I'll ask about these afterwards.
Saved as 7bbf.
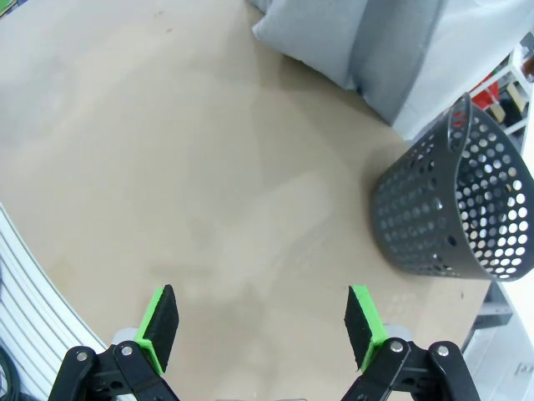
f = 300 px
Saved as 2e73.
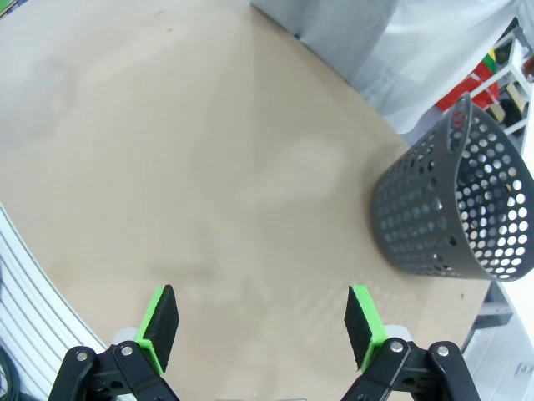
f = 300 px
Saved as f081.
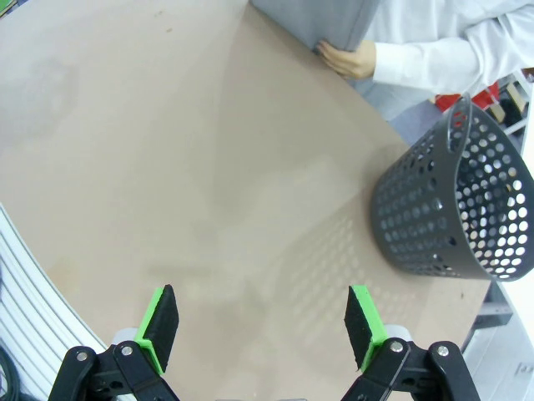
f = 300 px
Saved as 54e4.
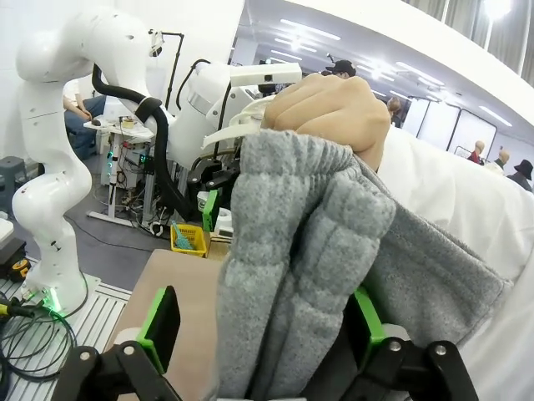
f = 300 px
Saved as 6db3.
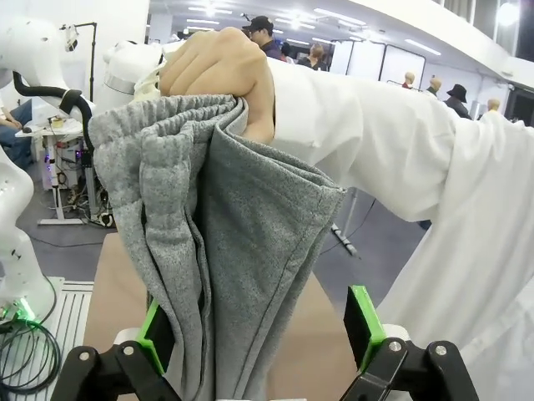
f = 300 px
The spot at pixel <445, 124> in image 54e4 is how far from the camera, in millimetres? Maybe 4631 mm.
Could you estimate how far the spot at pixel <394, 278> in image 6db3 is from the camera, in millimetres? About 2170 mm.
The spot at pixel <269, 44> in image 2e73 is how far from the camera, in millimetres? Close to 509 mm.
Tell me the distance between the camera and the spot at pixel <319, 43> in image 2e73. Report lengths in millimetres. Estimated at 500 mm.
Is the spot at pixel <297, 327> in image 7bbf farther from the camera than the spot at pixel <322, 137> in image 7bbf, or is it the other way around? Farther: the spot at pixel <322, 137> in image 7bbf
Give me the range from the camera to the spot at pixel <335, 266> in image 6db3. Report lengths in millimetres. I'd estimate 2239 mm.
